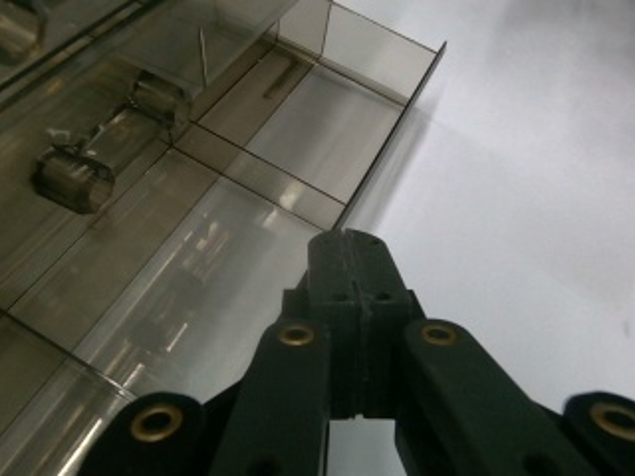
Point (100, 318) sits 11cm from the camera.
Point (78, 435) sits 10cm from the camera.
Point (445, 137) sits 18cm from the camera.
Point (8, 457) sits 9cm from the camera.
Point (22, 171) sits 7cm from the camera.
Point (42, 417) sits 10cm from the camera.
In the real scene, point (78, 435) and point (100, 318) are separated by 3cm, point to point.
